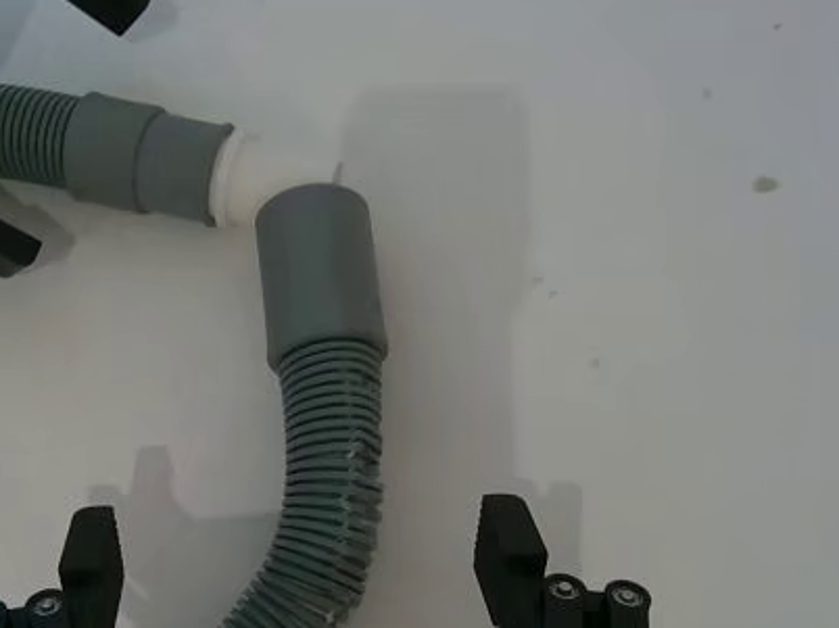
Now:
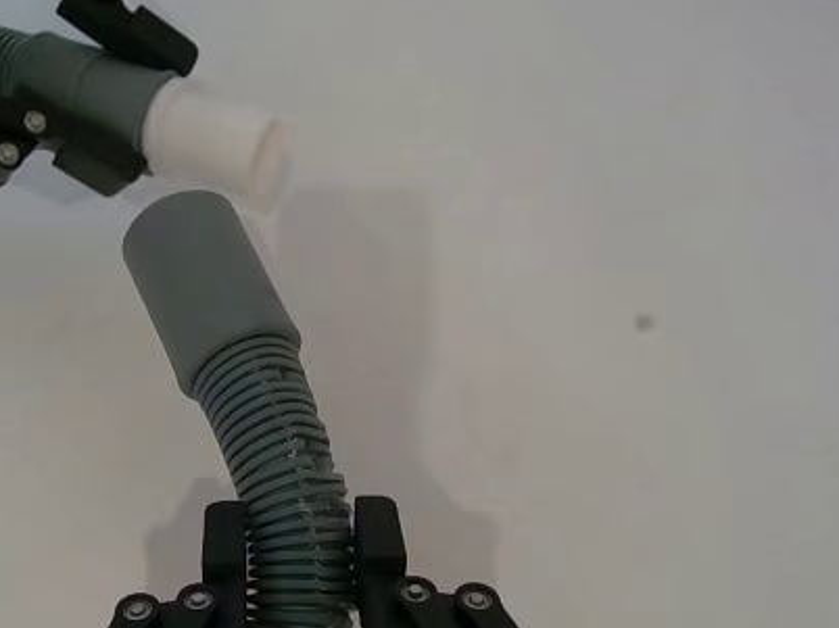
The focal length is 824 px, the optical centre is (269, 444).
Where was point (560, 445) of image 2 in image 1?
[606, 350]
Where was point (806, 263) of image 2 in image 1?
out of view
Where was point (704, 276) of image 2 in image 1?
[775, 145]
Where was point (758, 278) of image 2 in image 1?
out of view
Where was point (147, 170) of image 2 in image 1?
moved
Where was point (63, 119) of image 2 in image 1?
moved
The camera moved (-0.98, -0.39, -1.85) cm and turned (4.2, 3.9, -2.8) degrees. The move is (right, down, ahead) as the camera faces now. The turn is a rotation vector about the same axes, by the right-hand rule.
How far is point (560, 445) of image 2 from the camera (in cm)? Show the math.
Same point in image 1: (606, 350)
Lens distortion: small
Without the rotation = (606, 350) rotated by (-4.2, -3.9, 2.8) degrees = (543, 427)
Disparity in y = 427 - 445 = -18 px
Pixels from centre = 427 - 444 = -17 px
Depth = (focal length * move down - pixels from centre * move ahead) / disparity = (824 * (-0.39) - (-17) * (-1.85)) / (-18) = (-321.36 - 31.45) / (-18) = -352.81 / (-18) = 19.6 cm
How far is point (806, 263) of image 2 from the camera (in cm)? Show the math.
Same point in image 1: out of view, so can't triangulate
Estimated depth ~ 19.9 cm
